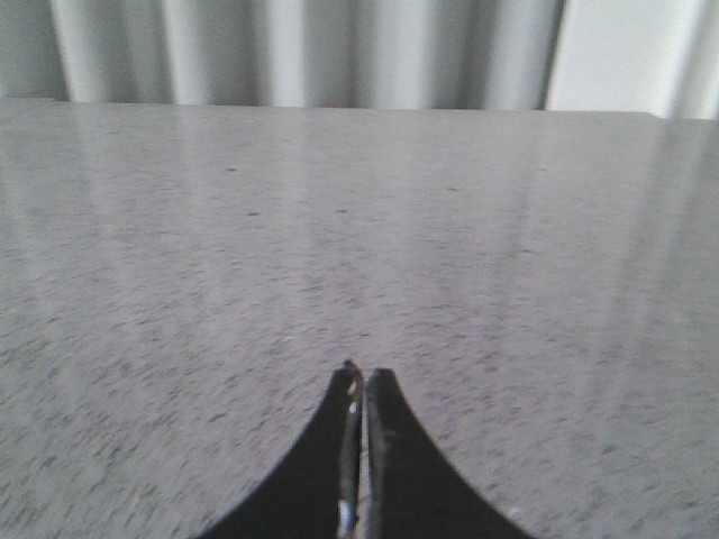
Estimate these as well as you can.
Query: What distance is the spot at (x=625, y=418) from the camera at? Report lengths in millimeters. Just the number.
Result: 212
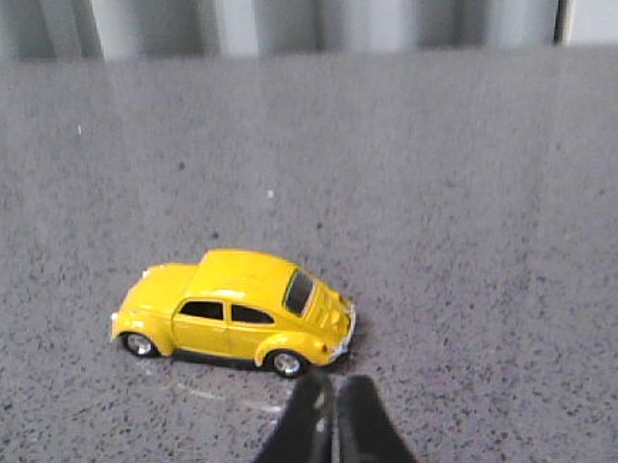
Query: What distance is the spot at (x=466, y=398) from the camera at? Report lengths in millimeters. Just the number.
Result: 288
